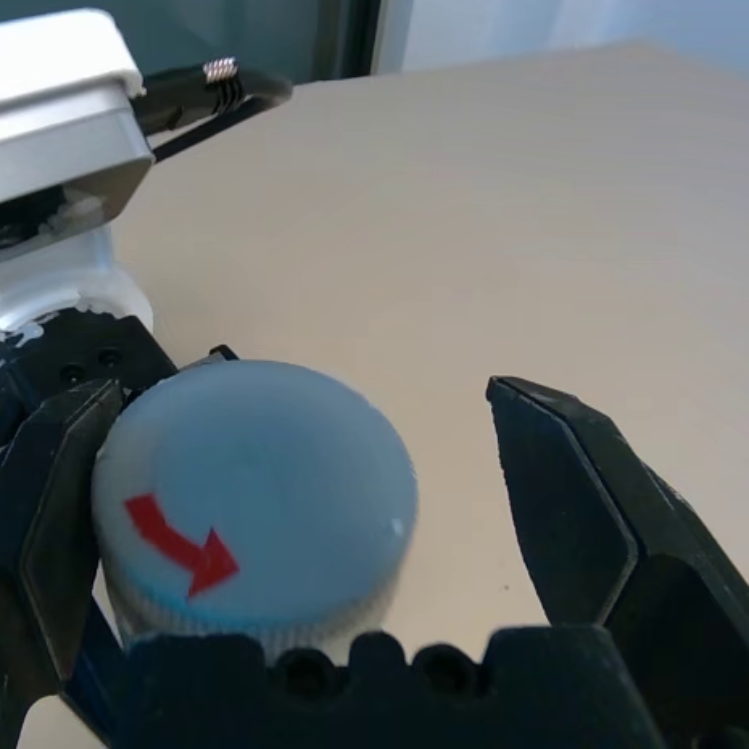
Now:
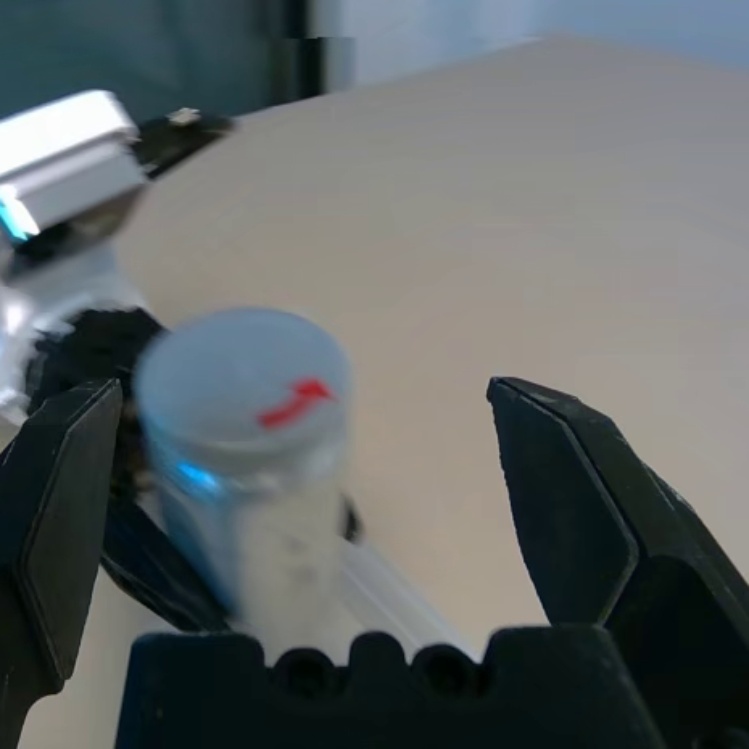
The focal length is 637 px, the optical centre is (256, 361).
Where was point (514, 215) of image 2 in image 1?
[570, 237]
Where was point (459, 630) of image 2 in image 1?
hidden
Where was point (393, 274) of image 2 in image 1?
[431, 287]
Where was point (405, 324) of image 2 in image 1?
[438, 346]
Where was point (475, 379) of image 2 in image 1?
hidden
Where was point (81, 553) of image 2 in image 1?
on the gripper
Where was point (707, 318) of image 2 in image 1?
out of view
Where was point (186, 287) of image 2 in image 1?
[202, 270]
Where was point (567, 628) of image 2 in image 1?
on the gripper
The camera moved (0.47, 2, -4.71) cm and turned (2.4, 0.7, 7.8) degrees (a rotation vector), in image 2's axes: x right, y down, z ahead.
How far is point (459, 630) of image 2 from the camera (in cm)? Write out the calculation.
Same point in image 1: hidden, so can't triangulate
Estimated depth ≈ 29.5 cm
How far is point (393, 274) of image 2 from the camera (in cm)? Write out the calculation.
Same point in image 1: (431, 287)
Lens distortion: small
With the camera's turn undone = (431, 287) rotated by (-2.4, -0.7, -7.8) degrees = (412, 292)
Disparity in x = 412 - 393 = 19 px
Pixels from centre = 412 - 256 = 156 px
Depth = (focal length · move right - pixels from centre · move ahead) / disparity = (637 · 0.47 - 156 · (-4.71)) / 19 = (299.39 - (-734.76)) / 19 = 1034.15 / 19 = 54.4 cm
